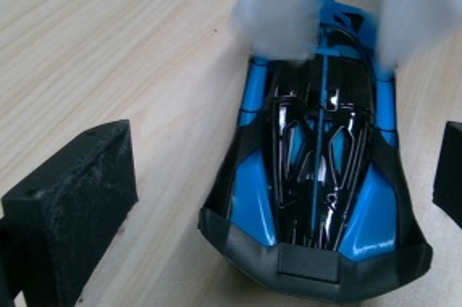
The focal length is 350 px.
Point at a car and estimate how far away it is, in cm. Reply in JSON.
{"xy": [307, 217], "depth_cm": 10.7}
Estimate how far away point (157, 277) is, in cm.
12.5
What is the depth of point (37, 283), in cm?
6.2
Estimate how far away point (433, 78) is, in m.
0.178
